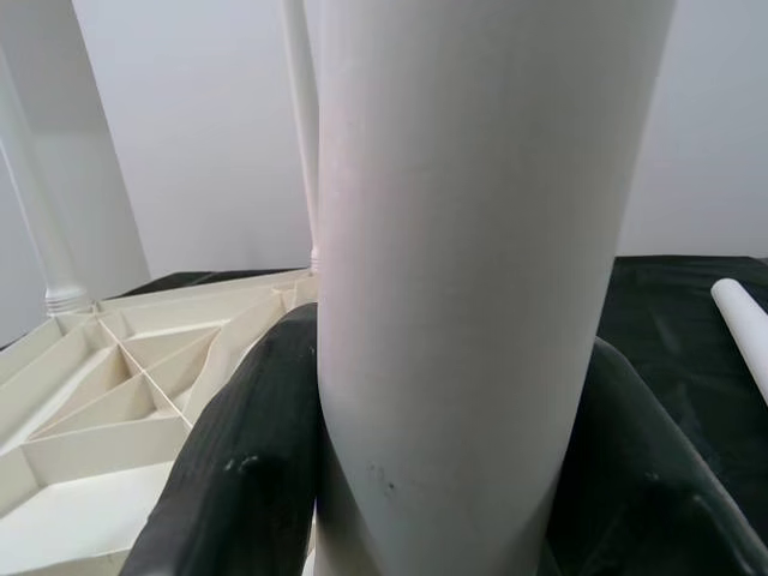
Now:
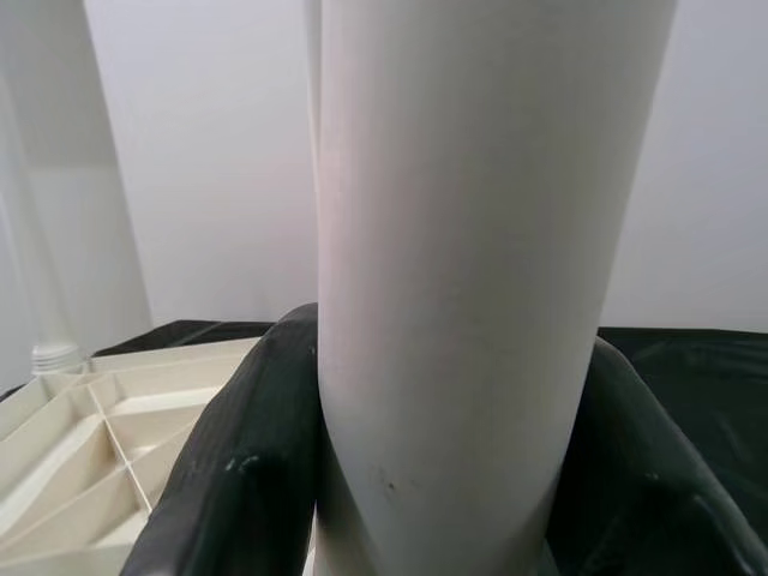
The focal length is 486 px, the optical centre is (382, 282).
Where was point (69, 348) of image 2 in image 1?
[78, 291]
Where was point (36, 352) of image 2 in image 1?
[48, 295]
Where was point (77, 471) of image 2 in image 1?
[100, 383]
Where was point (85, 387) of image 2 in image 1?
[97, 321]
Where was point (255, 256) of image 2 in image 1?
[243, 208]
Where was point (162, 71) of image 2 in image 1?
[142, 30]
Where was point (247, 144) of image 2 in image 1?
[230, 100]
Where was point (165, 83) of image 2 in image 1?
[145, 42]
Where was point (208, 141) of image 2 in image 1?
[191, 98]
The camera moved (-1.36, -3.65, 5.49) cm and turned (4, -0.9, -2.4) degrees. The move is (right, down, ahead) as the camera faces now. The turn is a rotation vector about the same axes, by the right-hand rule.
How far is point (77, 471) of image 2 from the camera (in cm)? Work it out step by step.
In image 1: (100, 383)
Lens distortion: small
Without the rotation = (100, 383) rotated by (-4, 0.9, 2.4) degrees = (101, 406)
Disparity in y = 406 - 471 = -65 px
Pixels from centre = 406 - 282 = 124 px
Depth = (focal length * move down - pixels from centre * move ahead) / disparity = (486 * (-3.65) - 124 * 5.49) / (-65) = (-1773.9 - 680.76) / (-65) = -2454.66 / (-65) = 37.8 cm
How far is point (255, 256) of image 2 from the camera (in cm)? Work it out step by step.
In image 1: (243, 208)
Lens distortion: small
Without the rotation = (243, 208) rotated by (-4, 0.9, 2.4) degrees = (255, 237)
Disparity in y = 237 - 256 = -19 px
Pixels from centre = 237 - 282 = -45 px
Depth = (focal length * move down - pixels from centre * move ahead) / disparity = (486 * (-3.65) - (-45) * 5.49) / (-19) = (-1773.9 - (-247.05)) / (-19) = -1526.85 / (-19) = 80.4 cm
